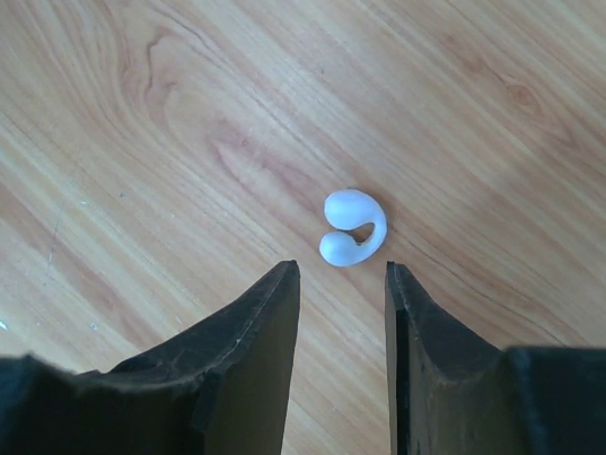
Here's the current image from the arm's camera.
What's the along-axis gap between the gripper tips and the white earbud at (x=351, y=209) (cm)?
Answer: It's 2.7 centimetres.
